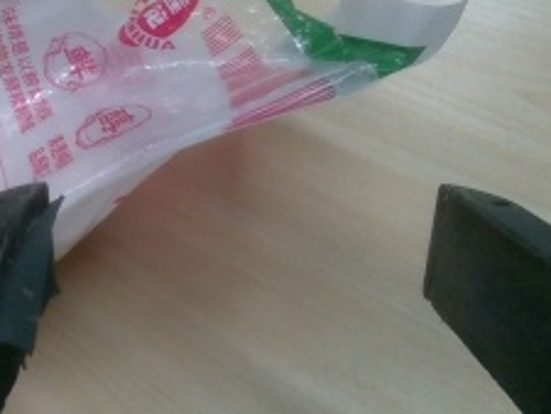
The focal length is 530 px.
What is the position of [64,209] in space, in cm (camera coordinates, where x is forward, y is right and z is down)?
(9.8, -4.1, 0.1)

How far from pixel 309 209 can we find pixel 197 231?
0.039 meters

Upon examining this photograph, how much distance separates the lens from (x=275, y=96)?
0.118 metres

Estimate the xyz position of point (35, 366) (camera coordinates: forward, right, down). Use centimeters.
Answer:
(14.6, -6.8, 4.6)

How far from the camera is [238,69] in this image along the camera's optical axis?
136mm

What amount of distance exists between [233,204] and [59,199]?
3.56 inches

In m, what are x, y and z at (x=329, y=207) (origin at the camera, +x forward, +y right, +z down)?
(0.187, 0.018, 0.000)

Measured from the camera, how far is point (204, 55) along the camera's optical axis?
0.143m

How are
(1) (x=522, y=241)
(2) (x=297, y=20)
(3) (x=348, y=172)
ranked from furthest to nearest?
1. (3) (x=348, y=172)
2. (2) (x=297, y=20)
3. (1) (x=522, y=241)

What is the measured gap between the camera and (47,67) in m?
0.143

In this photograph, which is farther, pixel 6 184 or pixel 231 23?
pixel 231 23

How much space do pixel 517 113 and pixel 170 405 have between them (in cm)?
16.7

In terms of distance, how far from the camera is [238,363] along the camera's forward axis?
0.151 metres

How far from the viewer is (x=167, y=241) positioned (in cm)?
17.4

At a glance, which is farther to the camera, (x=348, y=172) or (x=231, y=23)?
(x=348, y=172)

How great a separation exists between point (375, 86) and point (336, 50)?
3.52 inches

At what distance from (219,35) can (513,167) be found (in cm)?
11.8

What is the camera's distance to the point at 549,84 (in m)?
0.229

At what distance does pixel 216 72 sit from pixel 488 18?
0.560 ft

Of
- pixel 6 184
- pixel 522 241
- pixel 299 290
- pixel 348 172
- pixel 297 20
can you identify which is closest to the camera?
pixel 522 241

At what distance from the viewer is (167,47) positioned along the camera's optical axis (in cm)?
14.6

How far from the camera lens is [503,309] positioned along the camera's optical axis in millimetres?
86

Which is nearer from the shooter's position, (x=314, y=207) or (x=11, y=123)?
(x=11, y=123)
